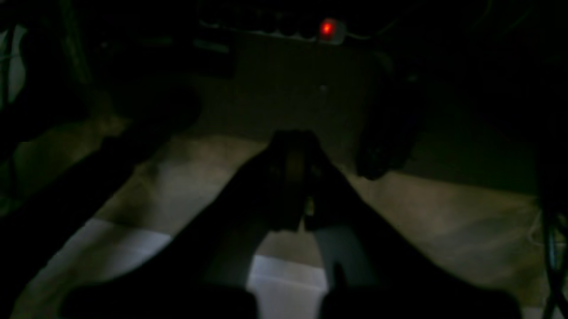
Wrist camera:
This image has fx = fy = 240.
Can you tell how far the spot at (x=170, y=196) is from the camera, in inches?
37.3 in from the camera.
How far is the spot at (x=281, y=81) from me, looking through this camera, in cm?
Around 62.2 cm.
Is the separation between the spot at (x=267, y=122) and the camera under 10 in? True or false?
False.
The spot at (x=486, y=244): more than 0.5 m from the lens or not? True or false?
True.
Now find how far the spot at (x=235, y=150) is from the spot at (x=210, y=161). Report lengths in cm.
Close to 11.0 cm.
